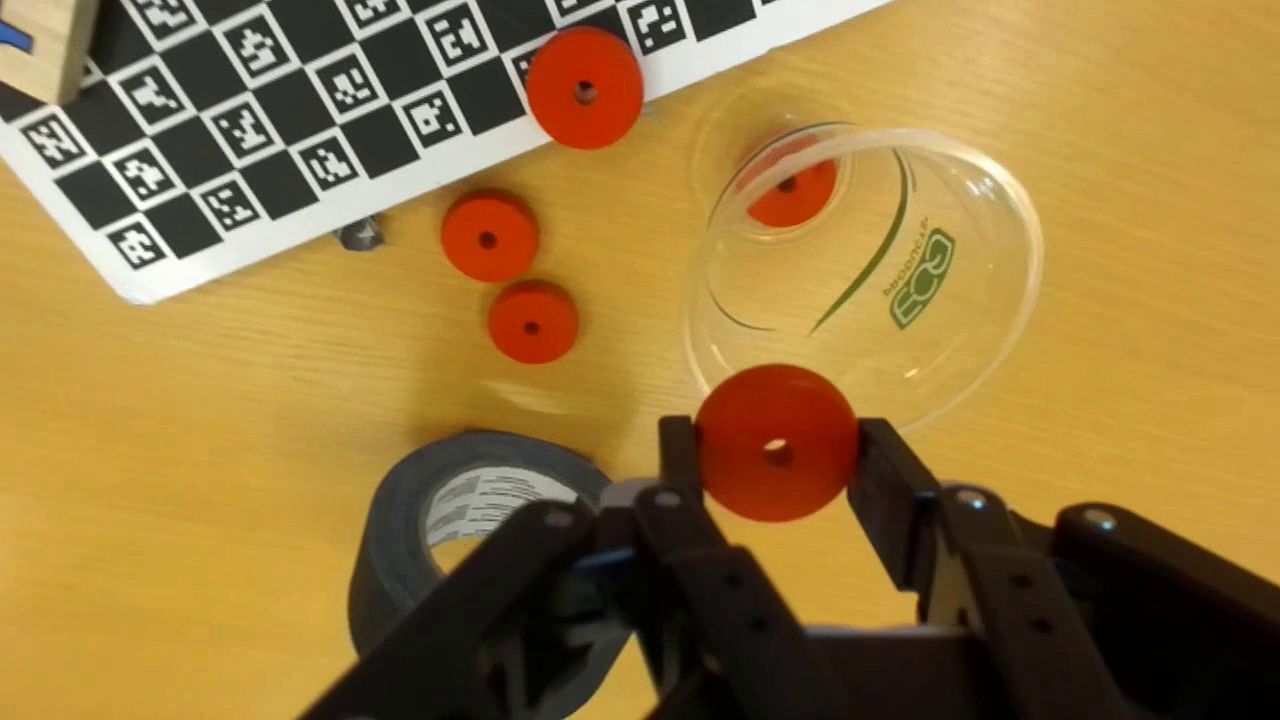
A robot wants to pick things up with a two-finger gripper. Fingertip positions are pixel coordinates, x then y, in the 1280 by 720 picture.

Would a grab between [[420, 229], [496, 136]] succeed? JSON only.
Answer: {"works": false, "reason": "slips"}

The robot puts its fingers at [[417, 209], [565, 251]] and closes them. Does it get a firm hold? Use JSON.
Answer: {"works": true}

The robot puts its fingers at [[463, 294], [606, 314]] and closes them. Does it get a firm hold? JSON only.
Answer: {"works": true}

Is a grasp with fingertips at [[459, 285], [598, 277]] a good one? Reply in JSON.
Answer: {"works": false, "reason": "slips"}

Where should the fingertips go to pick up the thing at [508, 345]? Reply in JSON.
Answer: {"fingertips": [[464, 308], [602, 325]]}

